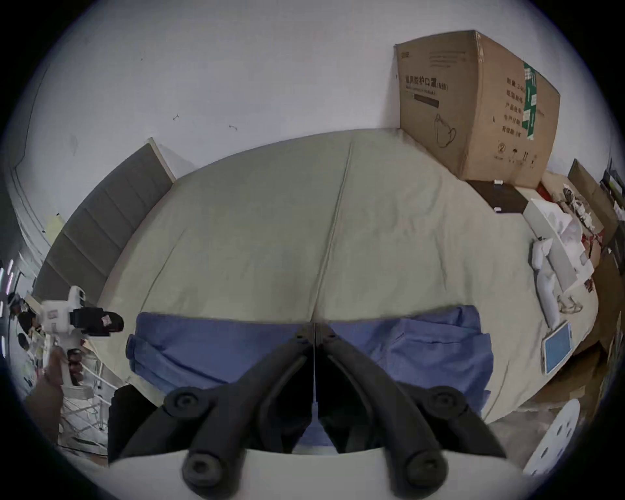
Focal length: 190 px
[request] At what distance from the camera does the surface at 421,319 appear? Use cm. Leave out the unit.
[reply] 23.5
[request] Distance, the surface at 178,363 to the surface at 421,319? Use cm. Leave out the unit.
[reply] 42.8
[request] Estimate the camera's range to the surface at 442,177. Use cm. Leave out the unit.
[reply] 45.3
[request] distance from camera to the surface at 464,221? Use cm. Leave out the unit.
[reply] 33.3
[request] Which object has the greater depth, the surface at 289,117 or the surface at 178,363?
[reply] surface at 289,117
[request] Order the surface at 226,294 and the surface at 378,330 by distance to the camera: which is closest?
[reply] surface at 378,330
